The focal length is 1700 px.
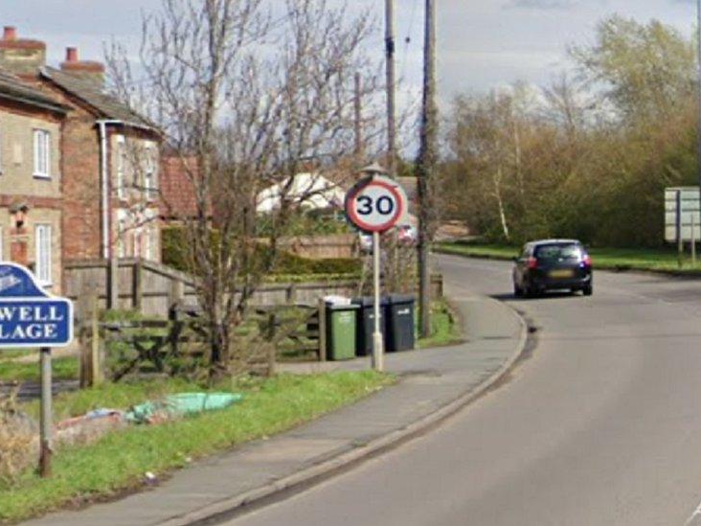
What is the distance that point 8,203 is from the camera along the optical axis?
3654 centimetres

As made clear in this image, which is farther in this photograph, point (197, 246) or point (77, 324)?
point (77, 324)

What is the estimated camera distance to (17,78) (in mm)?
40436

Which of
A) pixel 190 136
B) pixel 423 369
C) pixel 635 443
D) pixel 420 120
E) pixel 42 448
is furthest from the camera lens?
pixel 420 120

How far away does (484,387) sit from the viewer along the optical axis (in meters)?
24.2

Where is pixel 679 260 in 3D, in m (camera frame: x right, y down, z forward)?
(11.68, -0.10, 60.66)

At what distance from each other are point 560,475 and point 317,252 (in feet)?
139

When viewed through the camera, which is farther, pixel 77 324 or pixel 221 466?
pixel 77 324

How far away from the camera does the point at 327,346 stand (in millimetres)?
30875

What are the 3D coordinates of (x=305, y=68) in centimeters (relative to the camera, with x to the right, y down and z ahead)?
(-61, -267, 2335)

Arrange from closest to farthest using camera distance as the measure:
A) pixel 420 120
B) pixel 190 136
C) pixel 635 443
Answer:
1. pixel 635 443
2. pixel 190 136
3. pixel 420 120

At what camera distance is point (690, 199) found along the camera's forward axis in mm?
58533

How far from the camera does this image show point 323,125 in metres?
23.6

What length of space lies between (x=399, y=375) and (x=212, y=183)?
499 cm

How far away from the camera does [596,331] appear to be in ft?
115

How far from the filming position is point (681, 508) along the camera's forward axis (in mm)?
13500

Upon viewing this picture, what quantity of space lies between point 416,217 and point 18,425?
21686mm

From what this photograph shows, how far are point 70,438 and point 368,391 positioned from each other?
6.81 metres

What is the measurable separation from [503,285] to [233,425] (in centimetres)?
4063

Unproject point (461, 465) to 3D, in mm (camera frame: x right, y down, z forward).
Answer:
(1081, 1975, 16642)

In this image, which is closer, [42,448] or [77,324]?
[42,448]

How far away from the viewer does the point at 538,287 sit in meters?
47.8

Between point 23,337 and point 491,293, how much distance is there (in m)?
39.3
